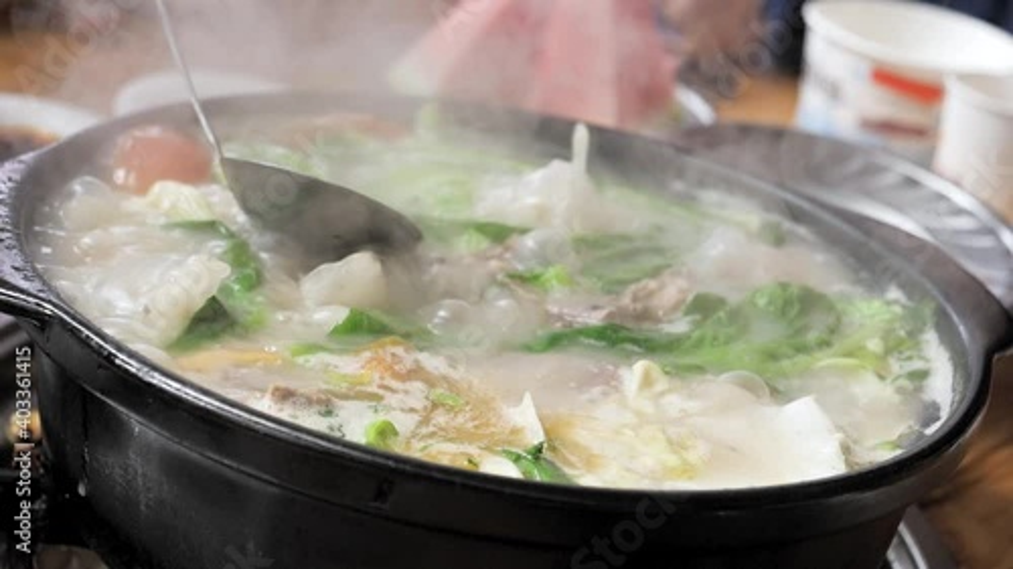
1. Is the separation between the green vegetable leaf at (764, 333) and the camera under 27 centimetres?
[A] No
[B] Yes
A
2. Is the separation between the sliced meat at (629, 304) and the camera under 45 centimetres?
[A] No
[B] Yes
A
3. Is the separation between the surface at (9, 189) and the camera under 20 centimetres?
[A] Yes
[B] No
B
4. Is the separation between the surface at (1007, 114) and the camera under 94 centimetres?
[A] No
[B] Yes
B
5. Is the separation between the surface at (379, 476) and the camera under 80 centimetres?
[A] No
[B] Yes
B
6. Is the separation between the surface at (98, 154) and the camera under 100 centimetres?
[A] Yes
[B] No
A
